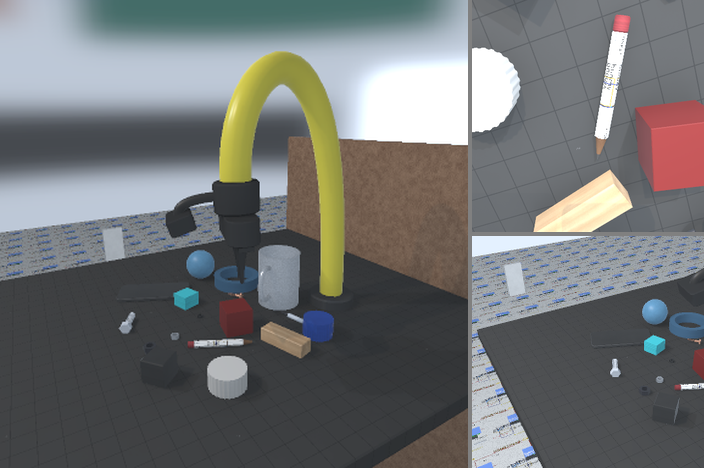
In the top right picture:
So how far away from us is pixel (504,9) in this picture? Tell me briefly.
=> Looking through the camera, pixel (504,9) is about 19.6 centimeters away.
How far away from the viewer does the cap near (475,89) sit? Use a full sentence.
=> The distance between the camera and the cap near (475,89) comes out to 18.4 centimeters.
Which has the lower depth value, pixel (494,198) or the block near (681,145)? Answer in a sentence.
=> Of pixel (494,198) and the block near (681,145), the one in front from the camera's view is the block near (681,145).
What depth does the camera see the pencil near (611,80) at? Answer in a sentence.
=> The distance from the camera to the pencil near (611,80) is 20.7 centimeters.
Calculate the distance from the pencil near (611,80) to the cap near (475,89). Answer in a sentence.
=> A straight line from the pencil near (611,80) to the cap near (475,89) would be 9.6 centimeters long.
Guess how far pixel (551,223) is from the lens. Tell me briefly.
=> Pixel (551,223) has a depth from the camera of 22.9 centimeters.
